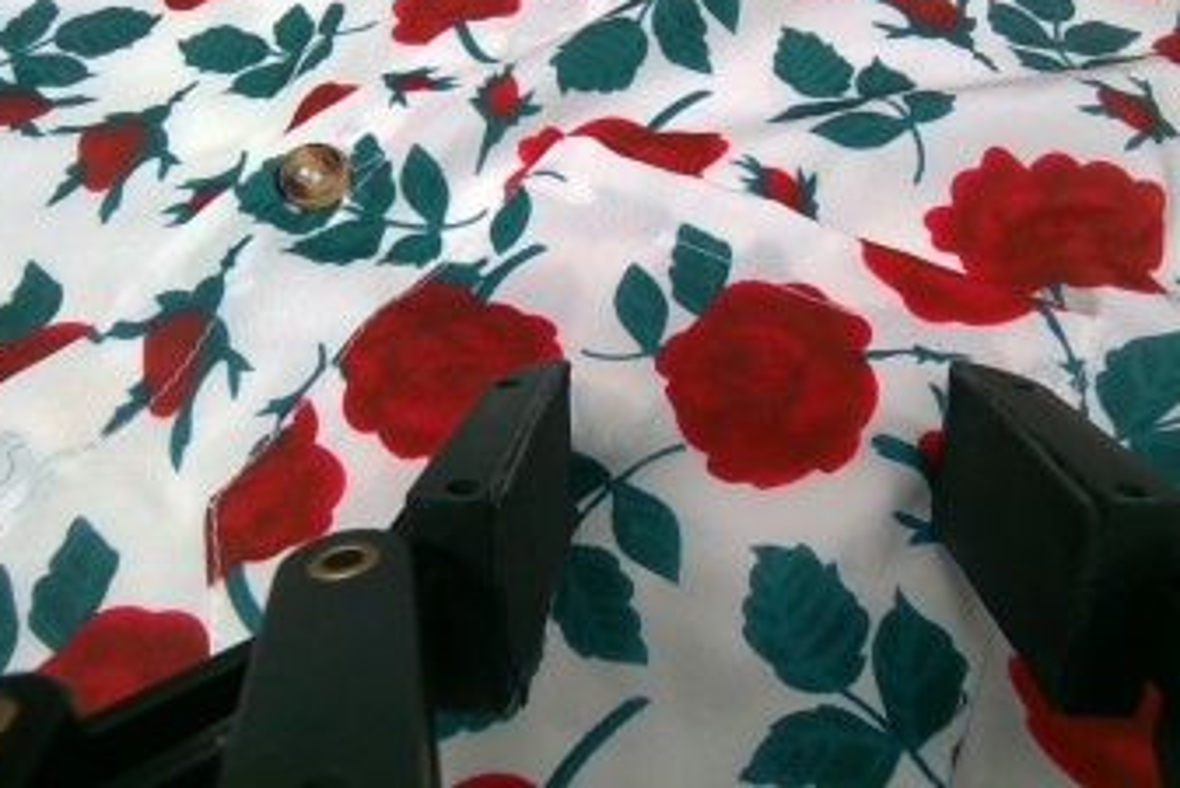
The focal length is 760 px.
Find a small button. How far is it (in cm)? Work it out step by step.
Position in the image: (313, 173)
Opposite edges: (278, 178), (348, 178)
Size in pixels = 348 - 278 = 70 px
Real size ≈ 1.3 cm
Distance from the camera = focal length · real size / size in pixels = 760 · 1.3 / 70 = 14.1 cm
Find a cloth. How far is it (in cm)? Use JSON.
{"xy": [772, 120], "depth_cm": 14.7}
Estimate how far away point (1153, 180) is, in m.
0.136
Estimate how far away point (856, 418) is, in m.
0.114
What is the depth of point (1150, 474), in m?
0.068
